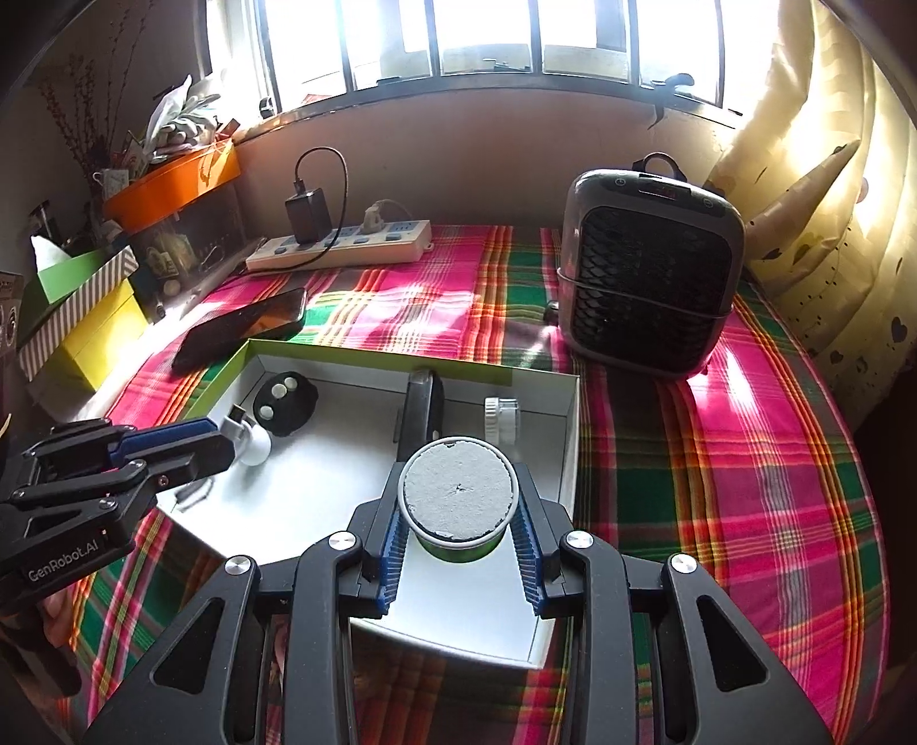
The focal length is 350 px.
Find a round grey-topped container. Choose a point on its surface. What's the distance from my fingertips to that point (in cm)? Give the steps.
Where the fingertips would meet: pixel (458, 481), depth ≈ 12.9 cm
Round grey-topped container: pixel (457, 487), depth ≈ 9.5 cm
Ahead = object depth - fingertip depth = 9.5 - 12.9 = -3.4 cm
Right of the fingertips ≈ -0.1 cm
Down from the fingertips ≈ -0.8 cm
Distance = √(ahead² + right² + down²) = √((-3.4)² + (-0.1)² + (-0.8)²) = 3.5 cm
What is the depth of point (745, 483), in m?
0.16
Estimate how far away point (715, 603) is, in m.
0.05
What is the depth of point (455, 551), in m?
0.09
